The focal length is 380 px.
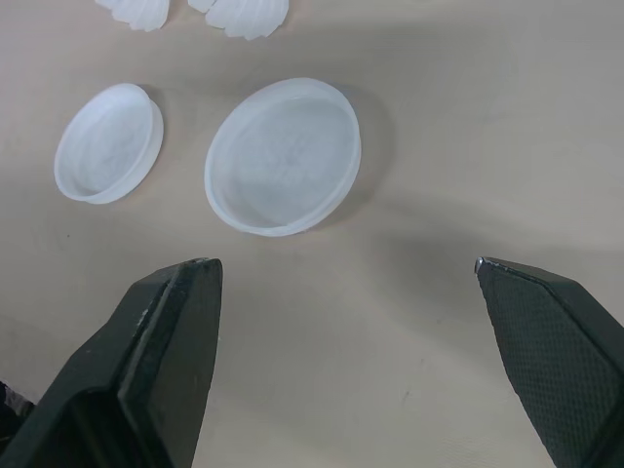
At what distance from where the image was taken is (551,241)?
0.108 m

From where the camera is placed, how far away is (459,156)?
0.126 m

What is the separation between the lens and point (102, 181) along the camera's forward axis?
18.7cm

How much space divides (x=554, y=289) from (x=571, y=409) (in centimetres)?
2.0

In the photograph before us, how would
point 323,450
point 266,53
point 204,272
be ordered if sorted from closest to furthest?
point 204,272 → point 323,450 → point 266,53

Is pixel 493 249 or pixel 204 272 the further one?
pixel 493 249

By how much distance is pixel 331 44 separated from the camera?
0.162 metres

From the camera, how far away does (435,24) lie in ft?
0.476

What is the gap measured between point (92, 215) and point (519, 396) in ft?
0.620

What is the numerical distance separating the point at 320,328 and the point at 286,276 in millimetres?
22

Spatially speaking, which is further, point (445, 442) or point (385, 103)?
point (385, 103)

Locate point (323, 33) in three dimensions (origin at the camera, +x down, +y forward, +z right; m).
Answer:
(-0.088, 0.165, 0.004)

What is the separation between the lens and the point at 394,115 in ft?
0.460

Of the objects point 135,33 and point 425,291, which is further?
point 135,33

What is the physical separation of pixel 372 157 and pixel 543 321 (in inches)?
3.26

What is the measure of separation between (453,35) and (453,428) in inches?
5.18

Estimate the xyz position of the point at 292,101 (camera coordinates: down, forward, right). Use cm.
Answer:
(-5.3, 15.2, -0.9)

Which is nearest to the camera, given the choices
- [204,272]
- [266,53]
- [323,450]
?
[204,272]

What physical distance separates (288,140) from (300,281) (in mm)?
58

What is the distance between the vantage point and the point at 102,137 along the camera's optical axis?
0.197m

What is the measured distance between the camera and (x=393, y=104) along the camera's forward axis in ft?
0.465

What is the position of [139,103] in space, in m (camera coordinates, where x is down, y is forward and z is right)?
(-0.067, 0.194, -0.089)

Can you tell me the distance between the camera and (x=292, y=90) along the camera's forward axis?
15.3 centimetres
